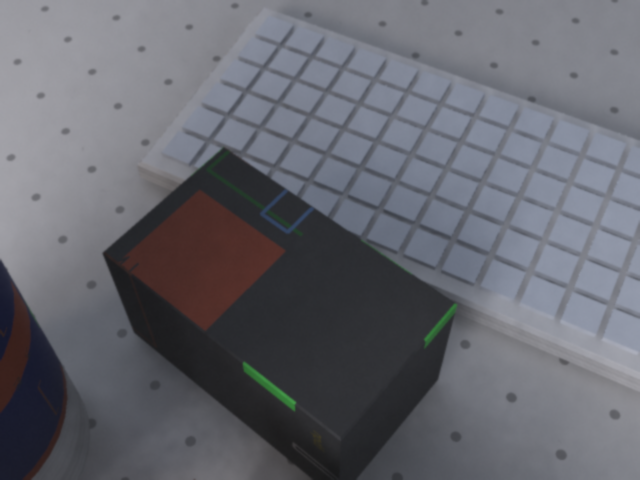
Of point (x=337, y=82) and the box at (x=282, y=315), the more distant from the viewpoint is point (x=337, y=82).
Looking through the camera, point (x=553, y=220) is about 16.5 in away.
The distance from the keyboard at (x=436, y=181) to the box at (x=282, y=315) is 5.4 in.
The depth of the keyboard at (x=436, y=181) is 16.9 in.
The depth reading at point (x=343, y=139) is 17.5 in.
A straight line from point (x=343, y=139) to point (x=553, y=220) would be 4.4 in long.
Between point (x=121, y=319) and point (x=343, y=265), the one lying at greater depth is point (x=121, y=319).
